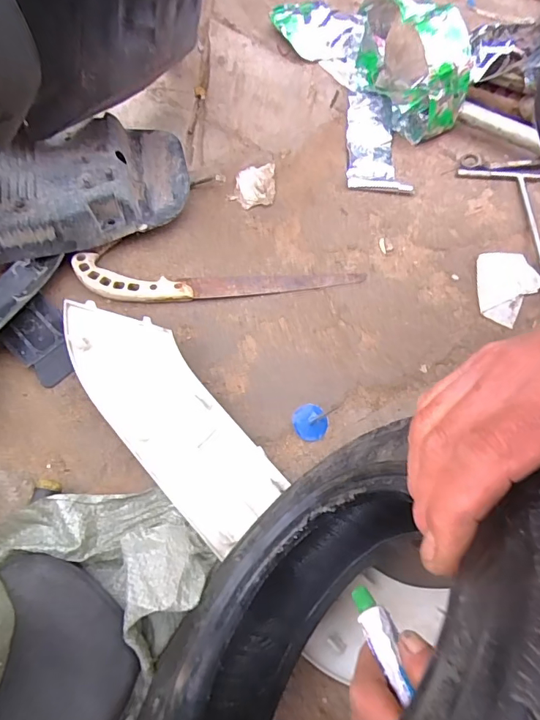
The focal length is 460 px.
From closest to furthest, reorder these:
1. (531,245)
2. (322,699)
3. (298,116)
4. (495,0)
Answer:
(322,699) < (531,245) < (298,116) < (495,0)

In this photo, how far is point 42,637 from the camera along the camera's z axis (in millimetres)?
353

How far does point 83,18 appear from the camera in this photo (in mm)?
425

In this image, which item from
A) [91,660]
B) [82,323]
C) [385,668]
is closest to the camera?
[385,668]

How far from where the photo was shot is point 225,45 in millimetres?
718

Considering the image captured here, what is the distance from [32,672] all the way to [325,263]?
50.3 cm

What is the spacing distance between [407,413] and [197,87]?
1.864ft

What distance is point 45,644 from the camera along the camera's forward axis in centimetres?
35.2

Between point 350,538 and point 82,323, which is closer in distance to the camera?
point 350,538

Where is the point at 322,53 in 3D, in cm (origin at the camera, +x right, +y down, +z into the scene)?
(8.4, -49.0, 73.3)

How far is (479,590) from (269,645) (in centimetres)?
28.7

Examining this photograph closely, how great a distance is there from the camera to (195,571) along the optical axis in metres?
0.40

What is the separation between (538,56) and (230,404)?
0.63 metres

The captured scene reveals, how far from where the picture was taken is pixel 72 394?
51.4 cm

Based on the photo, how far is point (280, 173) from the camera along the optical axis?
65.8 cm

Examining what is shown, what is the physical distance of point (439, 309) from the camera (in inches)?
22.46

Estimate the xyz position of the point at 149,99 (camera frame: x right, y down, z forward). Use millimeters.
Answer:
(-178, -386, 677)

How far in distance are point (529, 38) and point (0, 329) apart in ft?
2.45

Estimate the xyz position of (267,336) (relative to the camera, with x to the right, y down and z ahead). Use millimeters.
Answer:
(-3, -29, 550)

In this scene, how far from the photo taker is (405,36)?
0.76 metres

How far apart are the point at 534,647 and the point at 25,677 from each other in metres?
0.35

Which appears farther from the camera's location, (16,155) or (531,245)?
(531,245)

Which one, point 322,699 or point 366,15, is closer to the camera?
point 322,699
